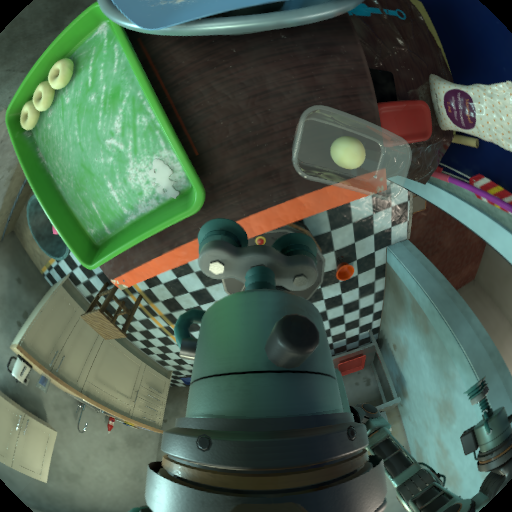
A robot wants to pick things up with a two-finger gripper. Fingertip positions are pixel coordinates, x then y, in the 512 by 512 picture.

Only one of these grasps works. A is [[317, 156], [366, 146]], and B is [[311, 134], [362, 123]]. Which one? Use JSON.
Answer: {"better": "A", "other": "slips"}

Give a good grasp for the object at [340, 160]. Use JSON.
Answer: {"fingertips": [[338, 172], [347, 129]]}

